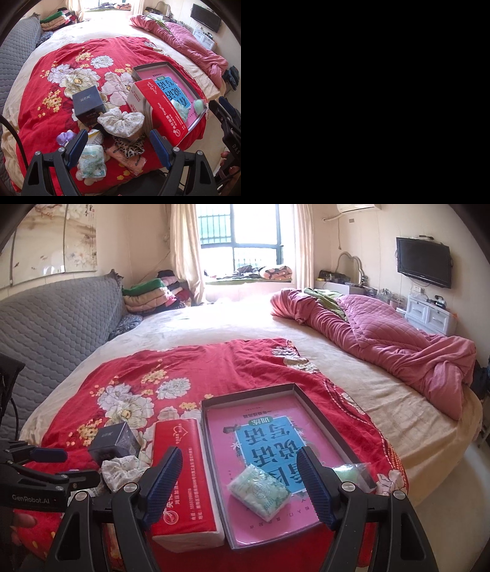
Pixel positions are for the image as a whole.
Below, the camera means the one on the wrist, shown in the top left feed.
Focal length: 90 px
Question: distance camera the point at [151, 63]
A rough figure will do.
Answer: 36 centimeters

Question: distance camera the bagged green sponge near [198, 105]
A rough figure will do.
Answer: 26 centimeters

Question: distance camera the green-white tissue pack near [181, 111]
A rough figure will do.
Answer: 25 centimeters

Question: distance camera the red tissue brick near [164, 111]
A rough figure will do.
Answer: 19 centimeters

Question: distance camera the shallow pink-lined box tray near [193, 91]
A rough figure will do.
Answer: 32 centimeters

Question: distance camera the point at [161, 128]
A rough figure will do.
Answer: 17 centimeters

